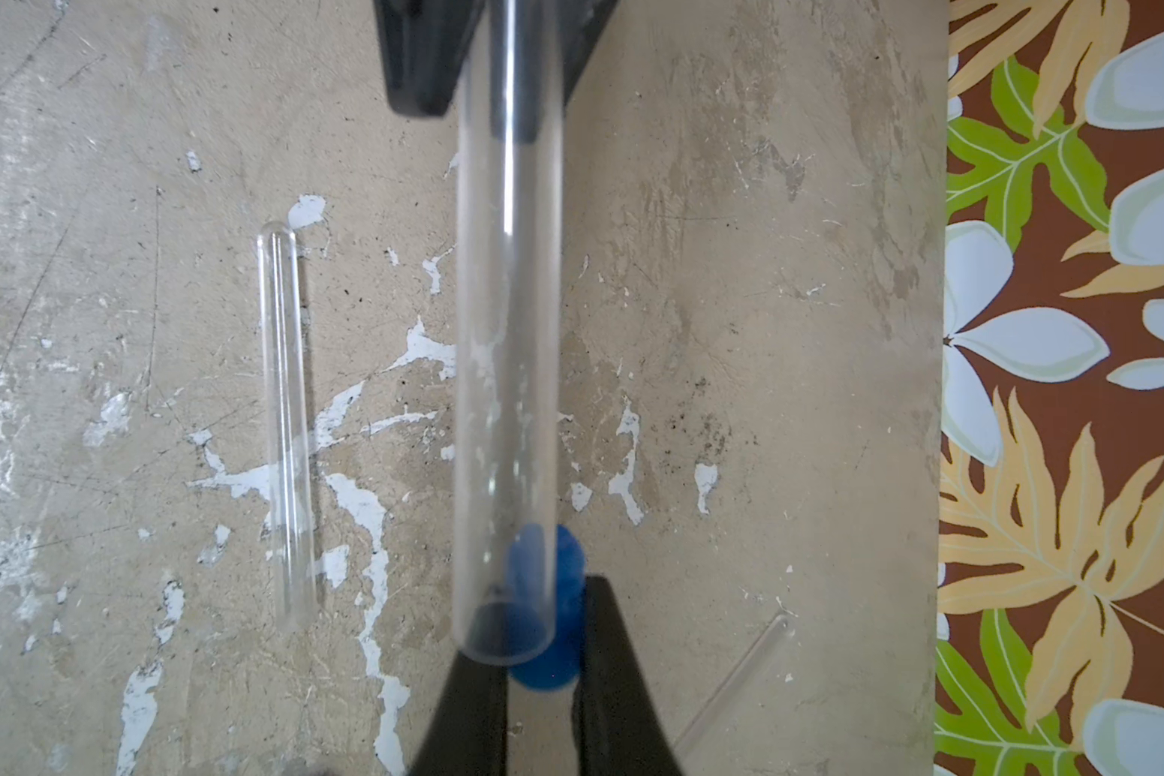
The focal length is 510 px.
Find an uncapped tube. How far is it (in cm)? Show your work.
Location: (284, 422)
Opposite edges: (274, 224), (300, 623)
Apparent size = sqrt((300 - 274)^2 + (623 - 224)^2) = 400 px
Actual size ≈ 15.4 cm
Distance from the camera = focal length * actual size / apparent size = 510 * 15.4 / 400 = 19.6 cm
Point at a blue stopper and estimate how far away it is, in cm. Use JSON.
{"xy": [563, 641], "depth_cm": 8.2}
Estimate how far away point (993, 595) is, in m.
0.47
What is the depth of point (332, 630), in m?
0.21
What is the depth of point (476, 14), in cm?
6.4
